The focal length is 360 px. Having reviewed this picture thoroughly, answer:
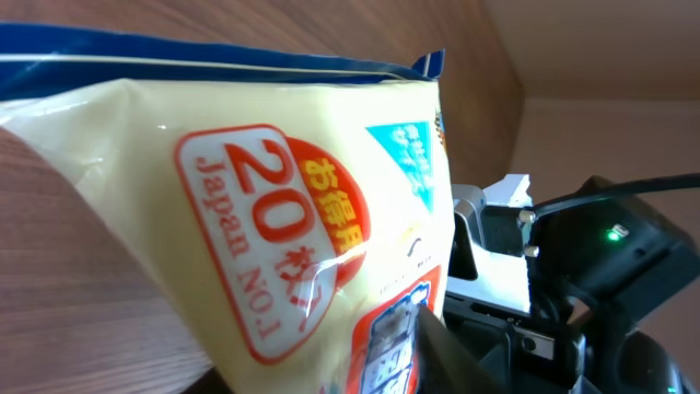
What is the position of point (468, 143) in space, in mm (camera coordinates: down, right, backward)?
(-98, 214, -643)

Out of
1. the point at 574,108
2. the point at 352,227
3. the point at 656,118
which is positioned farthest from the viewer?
the point at 574,108

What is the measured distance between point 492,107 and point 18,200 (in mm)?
715

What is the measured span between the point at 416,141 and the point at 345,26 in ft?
0.925

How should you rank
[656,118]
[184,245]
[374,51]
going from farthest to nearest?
[656,118] > [374,51] > [184,245]

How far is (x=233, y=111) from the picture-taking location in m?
0.066

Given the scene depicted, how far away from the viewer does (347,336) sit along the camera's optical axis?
0.080m

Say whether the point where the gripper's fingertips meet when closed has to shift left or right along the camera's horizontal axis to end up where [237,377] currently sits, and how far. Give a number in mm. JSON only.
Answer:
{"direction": "left", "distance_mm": 18}

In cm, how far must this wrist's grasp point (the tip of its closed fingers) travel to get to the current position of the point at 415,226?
3.2

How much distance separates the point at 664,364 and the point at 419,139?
23.0cm

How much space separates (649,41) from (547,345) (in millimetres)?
672

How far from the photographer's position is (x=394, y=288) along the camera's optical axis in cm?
9.1

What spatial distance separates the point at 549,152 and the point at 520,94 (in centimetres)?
15.3

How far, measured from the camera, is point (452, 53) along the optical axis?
52.0 cm

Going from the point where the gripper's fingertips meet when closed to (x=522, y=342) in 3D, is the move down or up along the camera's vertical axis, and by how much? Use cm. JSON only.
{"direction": "down", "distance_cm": 3.2}

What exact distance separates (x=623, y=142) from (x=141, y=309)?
91.1 centimetres

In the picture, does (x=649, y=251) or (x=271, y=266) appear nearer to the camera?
(x=271, y=266)

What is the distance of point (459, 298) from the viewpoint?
6.77 inches

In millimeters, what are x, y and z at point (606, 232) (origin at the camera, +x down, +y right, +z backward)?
(19, 138, -189)

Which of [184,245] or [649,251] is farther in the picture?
[649,251]

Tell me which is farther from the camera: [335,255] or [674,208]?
[674,208]

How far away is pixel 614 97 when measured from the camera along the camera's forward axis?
0.766 metres

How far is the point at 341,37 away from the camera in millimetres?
337

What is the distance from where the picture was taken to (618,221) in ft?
0.610

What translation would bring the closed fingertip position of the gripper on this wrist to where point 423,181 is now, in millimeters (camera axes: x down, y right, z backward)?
(-39, 22, -5)

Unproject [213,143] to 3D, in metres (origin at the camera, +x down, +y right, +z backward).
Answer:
(-0.010, -0.024, -0.063)

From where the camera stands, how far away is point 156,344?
0.253m
